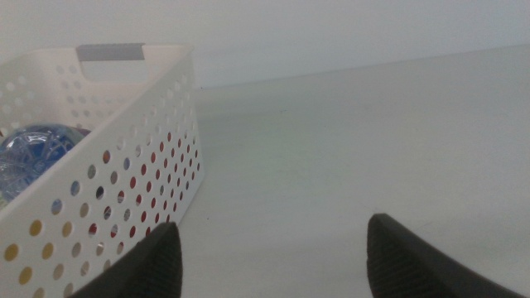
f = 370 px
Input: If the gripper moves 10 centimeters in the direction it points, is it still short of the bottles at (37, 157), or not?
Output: Yes
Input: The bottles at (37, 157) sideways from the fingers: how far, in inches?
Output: Probably 7.0 inches to the left.
